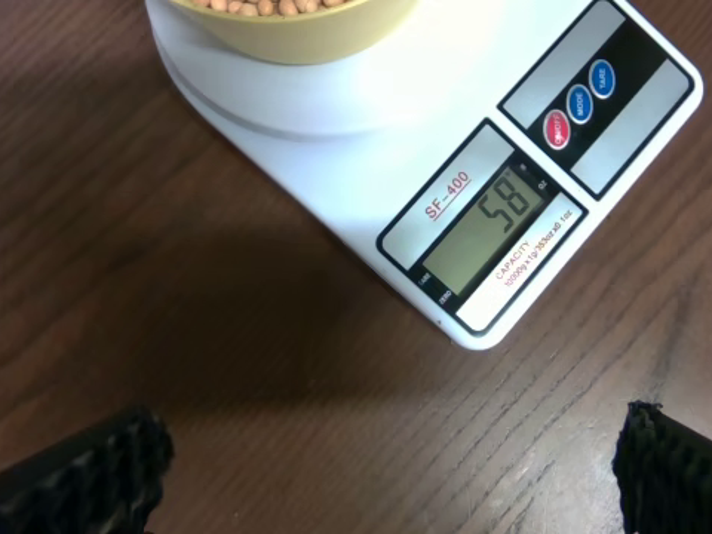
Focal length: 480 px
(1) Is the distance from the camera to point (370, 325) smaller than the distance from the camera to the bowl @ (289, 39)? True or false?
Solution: False.
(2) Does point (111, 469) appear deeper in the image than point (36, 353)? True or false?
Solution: False.
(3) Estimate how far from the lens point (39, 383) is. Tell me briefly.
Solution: I'd estimate 20.7 centimetres.
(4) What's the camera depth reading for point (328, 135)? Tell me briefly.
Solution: Estimated at 18.3 centimetres.
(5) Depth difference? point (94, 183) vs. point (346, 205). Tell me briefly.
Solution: About 3.5 centimetres.
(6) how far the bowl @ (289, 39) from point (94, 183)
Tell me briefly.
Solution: I'd say 12.4 centimetres.
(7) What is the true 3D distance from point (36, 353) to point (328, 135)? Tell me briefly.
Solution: Best guess: 15.1 centimetres.
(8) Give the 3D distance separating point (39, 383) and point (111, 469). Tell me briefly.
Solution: Somewhere around 15.1 centimetres.
